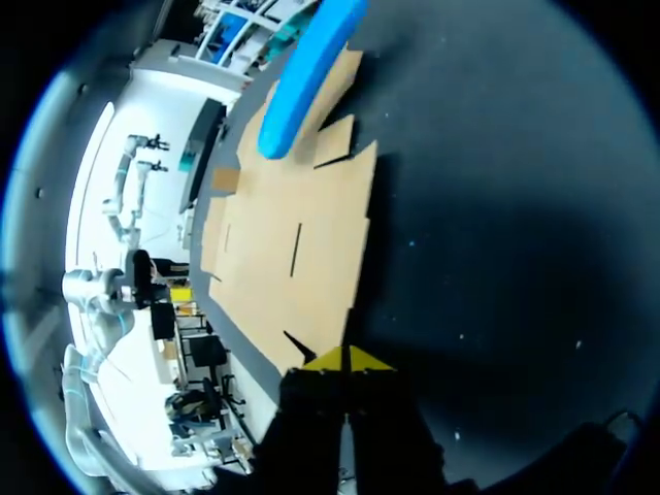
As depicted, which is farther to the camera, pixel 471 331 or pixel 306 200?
pixel 306 200

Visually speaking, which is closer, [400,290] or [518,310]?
[518,310]

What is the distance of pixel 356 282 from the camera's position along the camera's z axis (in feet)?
0.40

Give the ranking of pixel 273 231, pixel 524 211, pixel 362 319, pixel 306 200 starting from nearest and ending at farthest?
pixel 524 211 → pixel 362 319 → pixel 306 200 → pixel 273 231

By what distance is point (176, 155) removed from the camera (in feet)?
6.47

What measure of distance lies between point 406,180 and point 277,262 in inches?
5.09

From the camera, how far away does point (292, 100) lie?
118 mm

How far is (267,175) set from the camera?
0.22 metres

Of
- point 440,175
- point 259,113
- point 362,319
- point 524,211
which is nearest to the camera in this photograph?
point 524,211

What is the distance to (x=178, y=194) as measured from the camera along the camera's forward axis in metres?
2.13

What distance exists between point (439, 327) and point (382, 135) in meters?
0.12

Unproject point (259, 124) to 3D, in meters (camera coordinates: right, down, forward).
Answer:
(-0.139, -0.228, 0.276)

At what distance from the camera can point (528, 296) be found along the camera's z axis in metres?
0.07

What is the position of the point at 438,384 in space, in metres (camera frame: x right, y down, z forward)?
(0.046, 0.059, 0.088)

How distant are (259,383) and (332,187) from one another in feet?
0.74

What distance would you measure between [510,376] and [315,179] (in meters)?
0.18

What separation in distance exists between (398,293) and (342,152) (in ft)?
0.34

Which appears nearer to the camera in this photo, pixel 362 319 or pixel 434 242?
pixel 434 242

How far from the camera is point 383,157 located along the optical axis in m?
0.12

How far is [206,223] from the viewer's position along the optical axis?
0.32 meters

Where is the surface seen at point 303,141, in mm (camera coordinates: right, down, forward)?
(-40, -118, 180)

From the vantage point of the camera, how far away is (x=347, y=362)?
0.09 metres

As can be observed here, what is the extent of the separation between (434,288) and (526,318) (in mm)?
47
